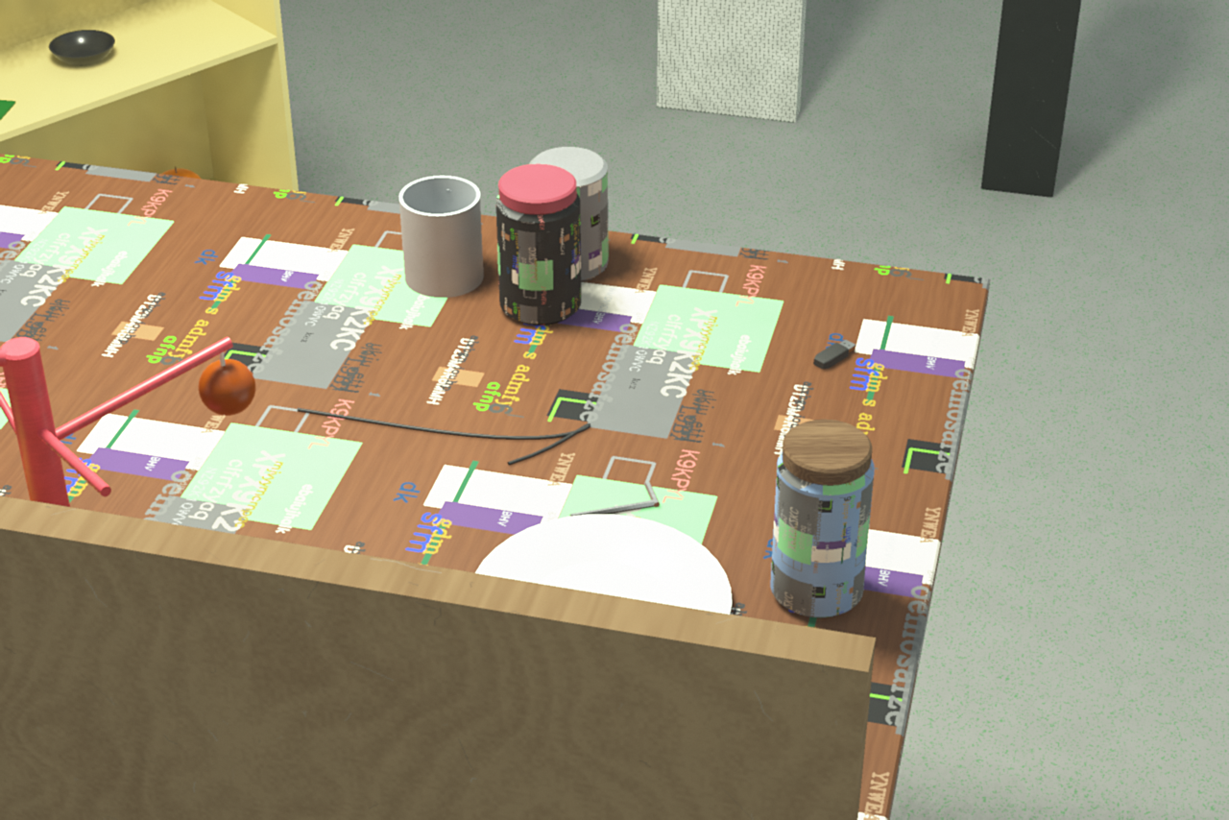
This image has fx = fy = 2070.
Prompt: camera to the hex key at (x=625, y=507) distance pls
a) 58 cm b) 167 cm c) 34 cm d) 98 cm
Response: b

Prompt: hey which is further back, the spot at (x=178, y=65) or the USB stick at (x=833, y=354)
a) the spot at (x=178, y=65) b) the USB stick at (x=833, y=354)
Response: a

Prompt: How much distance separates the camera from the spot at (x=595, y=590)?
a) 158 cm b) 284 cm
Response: a

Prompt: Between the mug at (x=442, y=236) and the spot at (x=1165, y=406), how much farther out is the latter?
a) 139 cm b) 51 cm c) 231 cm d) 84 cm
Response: a

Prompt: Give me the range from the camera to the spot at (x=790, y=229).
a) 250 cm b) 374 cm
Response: b

